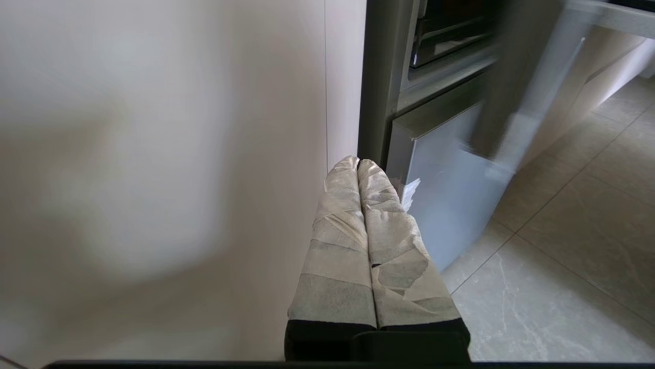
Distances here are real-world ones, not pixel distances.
Measure the spot at (84, 344) to the spot at (256, 255), straight line. 9.7 in
Which is closest to the camera between the spot at (550, 295) and the spot at (168, 169)? the spot at (168, 169)
how far away is the spot at (488, 253) from the camera in this shot 51.5 in
Given the spot at (325, 90) and the spot at (256, 255), return the one closer to the camera. the spot at (325, 90)
